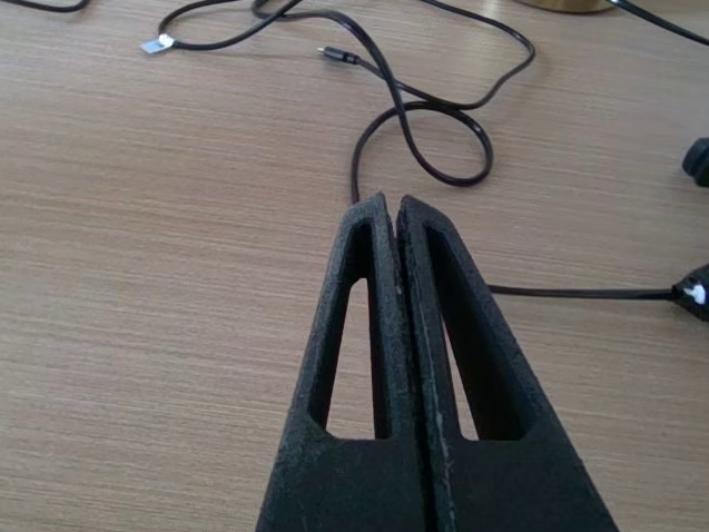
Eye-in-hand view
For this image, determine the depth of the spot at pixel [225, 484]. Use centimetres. The estimated depth of the spot at pixel [225, 484] from the camera is 24.9 cm.
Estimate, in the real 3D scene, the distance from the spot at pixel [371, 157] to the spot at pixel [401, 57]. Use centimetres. The estimated distance from the spot at pixel [401, 57] to the spot at pixel [371, 157] is 9.4 cm.
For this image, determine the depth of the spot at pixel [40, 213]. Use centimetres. From the lens, the spot at pixel [40, 213] is about 31.7 cm away.
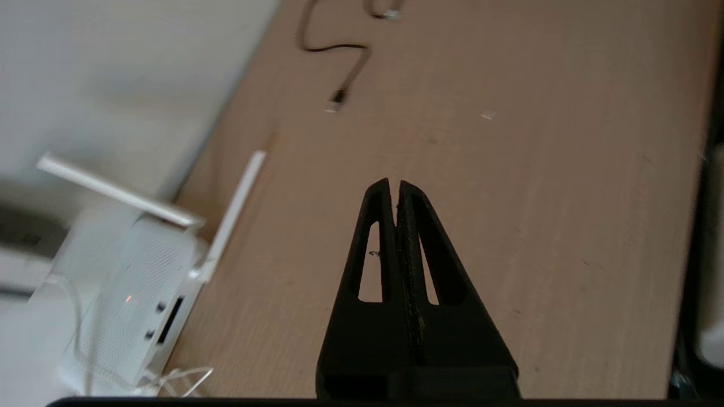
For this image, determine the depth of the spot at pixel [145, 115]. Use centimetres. The estimated depth of the spot at pixel [145, 115] from the camera is 45.2 cm.
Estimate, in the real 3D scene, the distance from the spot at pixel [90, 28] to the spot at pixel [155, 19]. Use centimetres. The estimated distance from the spot at pixel [155, 19] to the spot at pixel [90, 28] is 7.5 cm.
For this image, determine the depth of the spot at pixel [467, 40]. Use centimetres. From the lens, the spot at pixel [467, 40] is about 42.6 cm away.
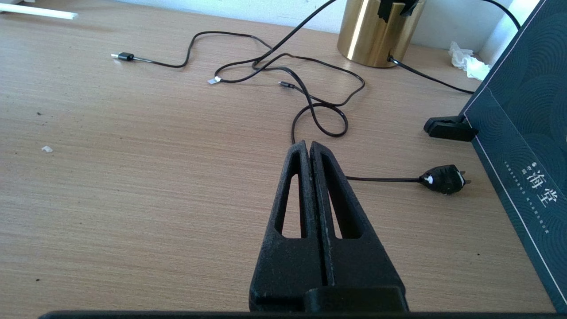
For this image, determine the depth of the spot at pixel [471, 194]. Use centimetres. The estimated depth of the spot at pixel [471, 194] from the camera is 32.3 cm.
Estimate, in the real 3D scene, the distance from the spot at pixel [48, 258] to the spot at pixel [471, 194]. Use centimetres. The estimated distance from the spot at pixel [471, 194] to the spot at pixel [48, 258] is 41.3 cm.
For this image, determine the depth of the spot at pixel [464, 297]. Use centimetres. From the lens, the spot at pixel [464, 297] is about 24.5 cm away.
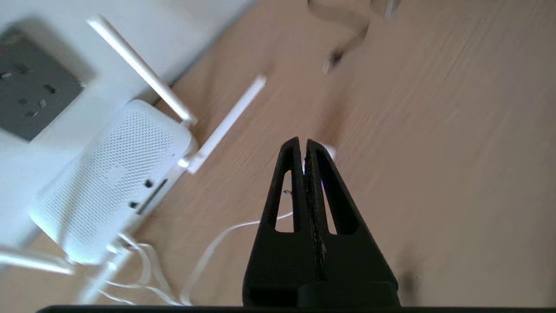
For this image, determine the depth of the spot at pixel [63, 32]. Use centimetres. The estimated depth of the spot at pixel [63, 32] from the camera is 29.5 cm.
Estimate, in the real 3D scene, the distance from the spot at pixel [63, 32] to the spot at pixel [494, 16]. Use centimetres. The estimated distance from the spot at pixel [494, 16] to the spot at pixel [63, 32] is 58.8 cm.
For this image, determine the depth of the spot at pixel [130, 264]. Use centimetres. From the lens, the spot at pixel [130, 264] is about 35.9 cm away.
